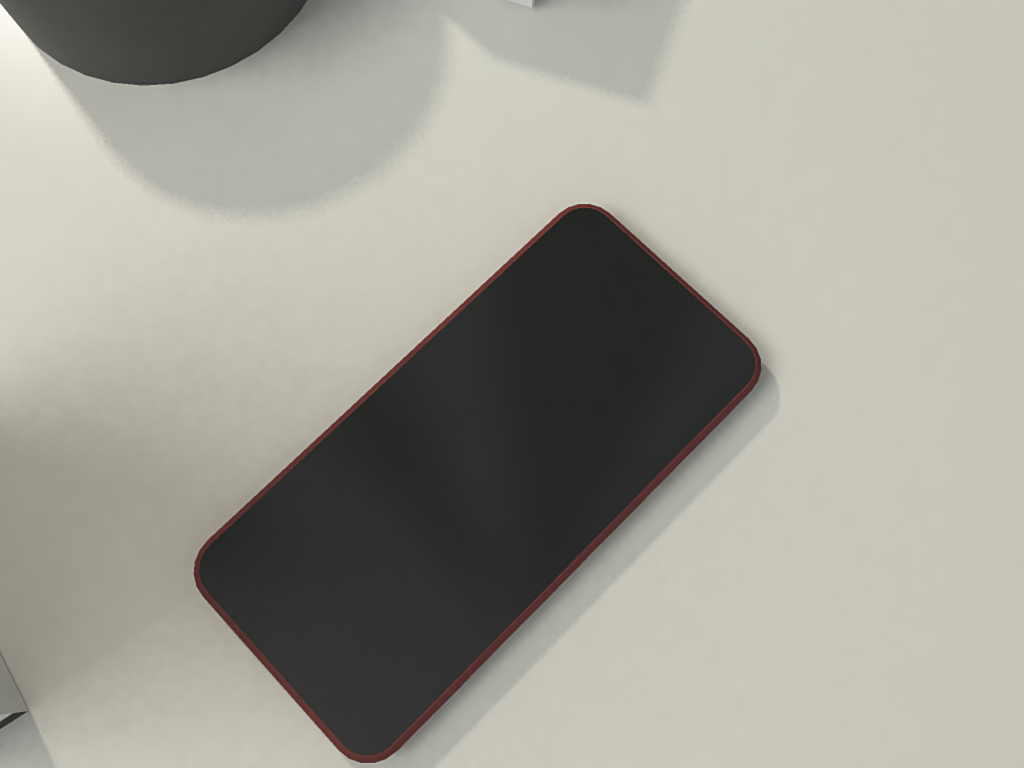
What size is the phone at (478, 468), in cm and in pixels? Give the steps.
True span ≈ 15.4 cm
Edges: (272, 675), (675, 272)
Apparent span = √((675 - 272)² + (675 - 272)²) = 570 px
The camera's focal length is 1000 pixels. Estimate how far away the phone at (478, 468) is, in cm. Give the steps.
Distance = focal length × true span / apparent span = 1000 × 15.4 / 570 = 27.0 cm
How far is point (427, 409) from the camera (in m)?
0.275
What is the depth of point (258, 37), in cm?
30.9
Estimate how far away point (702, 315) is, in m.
0.280
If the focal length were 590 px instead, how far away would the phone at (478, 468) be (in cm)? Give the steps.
Distance = focal length × true span / apparent span = 590 × 15.4 / 570 = 15.9 cm
